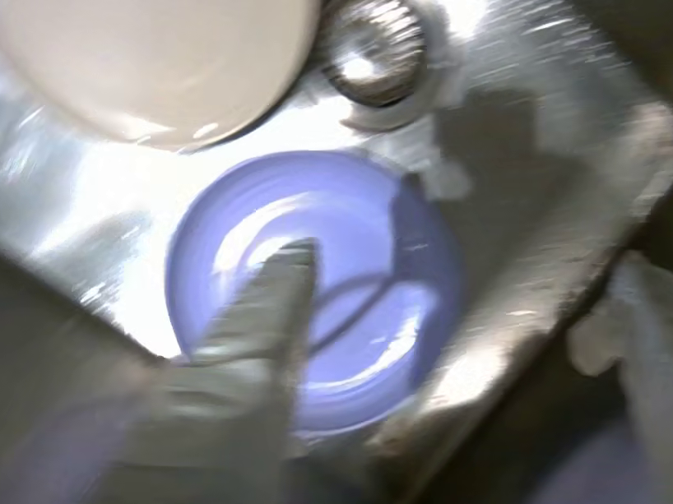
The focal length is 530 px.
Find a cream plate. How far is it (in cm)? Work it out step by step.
Position in the image: (151, 57)
Edges: (9, 75), (298, 75)
Size in pixels = 298 - 9 = 289 px
Physical size ≈ 17.1 cm
Distance = focal length × physical size / size in pixels = 530 × 17.1 / 289 = 31.4 cm
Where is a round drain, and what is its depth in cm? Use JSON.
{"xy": [373, 48], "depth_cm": 37.1}
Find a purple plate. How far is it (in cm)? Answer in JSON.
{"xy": [354, 258], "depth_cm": 37.2}
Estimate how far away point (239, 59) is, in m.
0.336
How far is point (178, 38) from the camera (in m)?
0.327
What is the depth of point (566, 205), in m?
0.407
